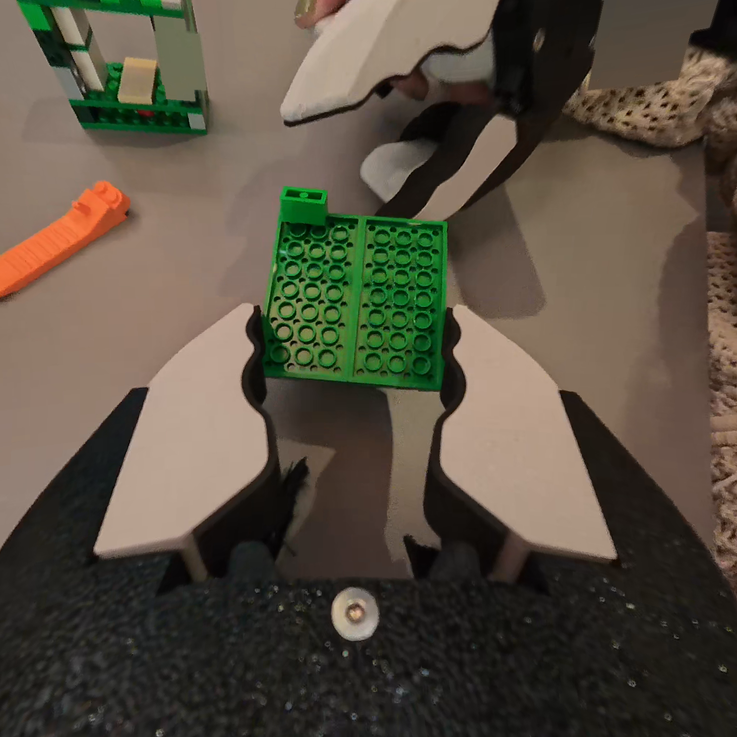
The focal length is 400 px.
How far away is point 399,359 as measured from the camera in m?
0.140

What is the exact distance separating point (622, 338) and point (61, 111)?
0.327m

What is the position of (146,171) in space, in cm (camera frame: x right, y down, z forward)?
(-11.7, -10.5, 19.6)

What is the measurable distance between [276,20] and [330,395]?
275mm

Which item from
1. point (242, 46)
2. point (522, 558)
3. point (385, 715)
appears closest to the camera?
point (385, 715)

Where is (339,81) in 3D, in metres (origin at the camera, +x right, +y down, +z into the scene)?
(-0.009, -0.090, 0.116)

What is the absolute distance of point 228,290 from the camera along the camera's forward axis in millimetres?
183

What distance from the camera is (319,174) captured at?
0.218m

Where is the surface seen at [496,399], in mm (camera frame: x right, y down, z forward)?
(28, 6, 90)

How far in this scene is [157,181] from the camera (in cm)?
19.5

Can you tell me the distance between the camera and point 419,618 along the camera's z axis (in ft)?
0.171

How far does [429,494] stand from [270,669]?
40mm

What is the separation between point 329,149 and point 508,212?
4.47 inches

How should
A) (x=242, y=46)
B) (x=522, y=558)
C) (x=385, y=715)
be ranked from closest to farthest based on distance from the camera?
(x=385, y=715) < (x=522, y=558) < (x=242, y=46)

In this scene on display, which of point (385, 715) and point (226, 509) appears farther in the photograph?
point (226, 509)

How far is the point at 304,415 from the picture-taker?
17.1cm

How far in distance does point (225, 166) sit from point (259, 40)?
0.118 metres

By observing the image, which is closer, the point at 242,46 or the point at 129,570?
the point at 129,570

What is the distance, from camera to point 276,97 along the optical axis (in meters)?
0.232

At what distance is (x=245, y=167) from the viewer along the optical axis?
21.0cm

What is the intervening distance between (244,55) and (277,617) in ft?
1.017

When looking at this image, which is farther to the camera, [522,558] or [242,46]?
[242,46]

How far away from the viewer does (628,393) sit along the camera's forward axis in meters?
0.207
